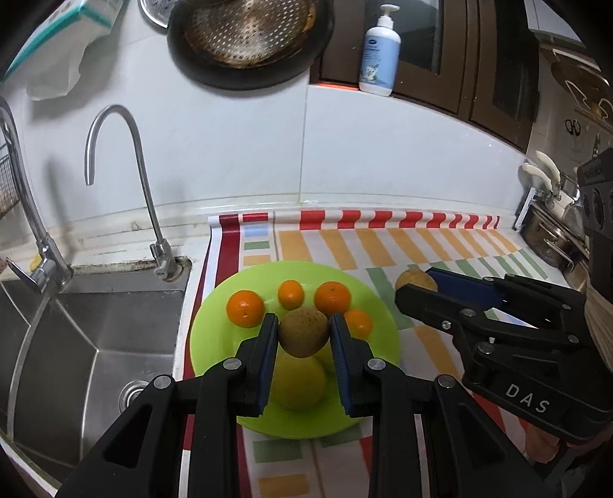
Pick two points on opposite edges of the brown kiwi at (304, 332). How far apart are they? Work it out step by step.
Real size ≈ 2.6 cm
Endpoints: (304, 307), (304, 358)
Apparent size = 358 - 307 = 51 px
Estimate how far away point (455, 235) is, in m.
0.457
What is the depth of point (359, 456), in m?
0.148
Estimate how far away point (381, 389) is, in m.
0.065
